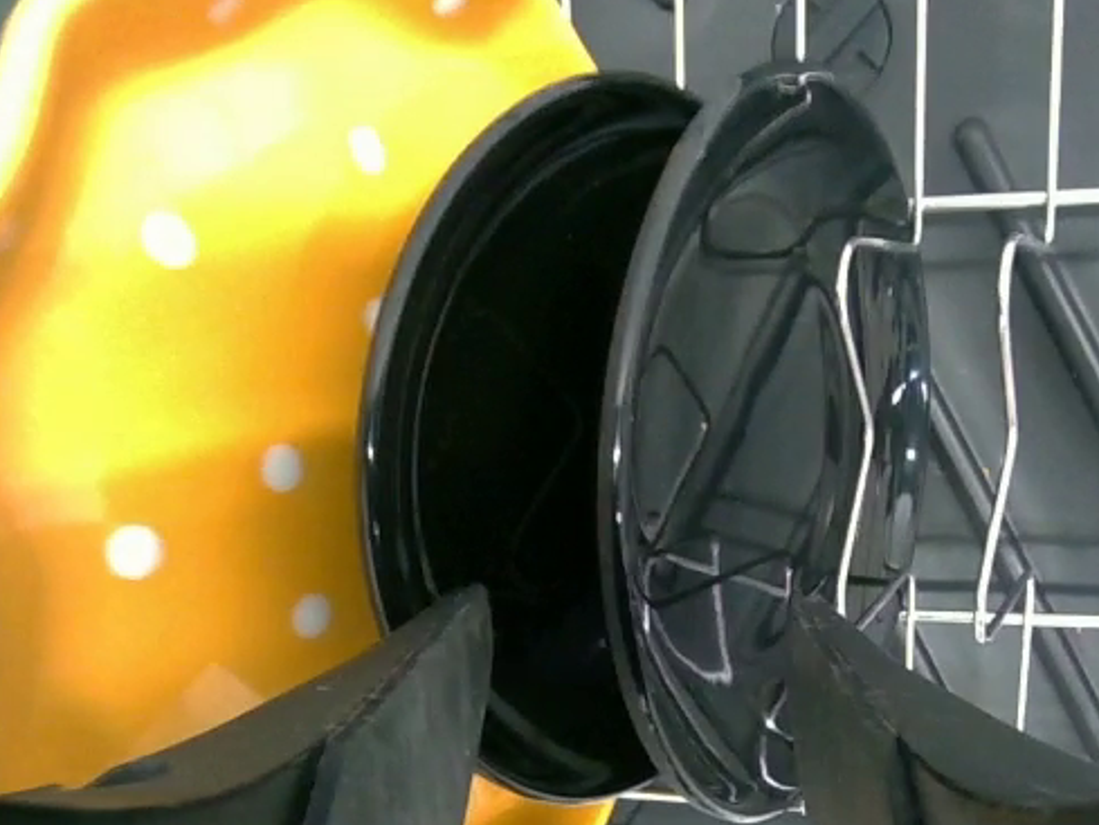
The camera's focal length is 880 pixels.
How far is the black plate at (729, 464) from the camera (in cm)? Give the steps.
True size ~ 13.0 cm
Edges: (741, 819), (785, 68)
Size in pixels = sqrt((785 - 741)**2 + (819 - 68)**2) = 752 px
Distance = focal length * true size / size in pixels = 880 * 13.0 / 752 = 15.2 cm
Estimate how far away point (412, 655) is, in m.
0.11
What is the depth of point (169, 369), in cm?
12.9
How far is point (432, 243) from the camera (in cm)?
14.5
